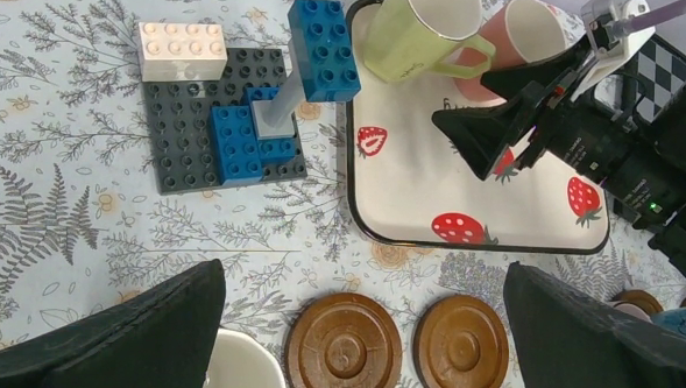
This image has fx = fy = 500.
estimated 3D distance, pixel <124, 22> to pixel <536, 117>	35.4 centimeters
true distance pixel <269, 258> to pixel <363, 295>	9.2 centimeters
measured depth of pixel <429, 75>	56.2 centimeters
closest to lens, pixel <482, 36> or pixel <269, 258>	Pixel <269, 258>
distance pixel <429, 75> to pixel <482, 36>	7.5 centimeters
excess range of pixel <124, 22> relative to pixel <536, 117>	6.3 centimeters
pixel <43, 60> z-depth	41.1 centimeters
